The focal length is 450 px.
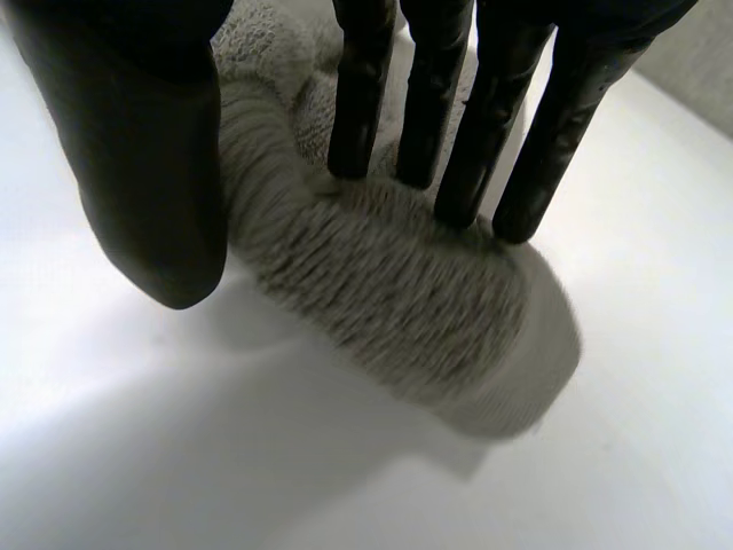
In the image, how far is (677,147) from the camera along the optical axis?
449 millimetres

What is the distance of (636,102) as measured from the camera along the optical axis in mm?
499

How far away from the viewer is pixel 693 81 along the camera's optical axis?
548 millimetres

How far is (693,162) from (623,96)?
0.109 metres

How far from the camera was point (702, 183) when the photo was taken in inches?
16.39

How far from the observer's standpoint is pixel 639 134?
17.45 inches

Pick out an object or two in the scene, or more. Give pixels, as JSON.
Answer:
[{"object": "towel", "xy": [401, 298]}]

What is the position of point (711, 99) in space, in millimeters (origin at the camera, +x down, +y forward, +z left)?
(-208, 541, -423)

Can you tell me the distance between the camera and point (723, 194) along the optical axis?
1.362ft

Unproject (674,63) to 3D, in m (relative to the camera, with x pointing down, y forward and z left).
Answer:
(-0.259, 0.557, -0.388)

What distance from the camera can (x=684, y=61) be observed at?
21.62 inches

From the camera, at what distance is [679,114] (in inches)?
20.29
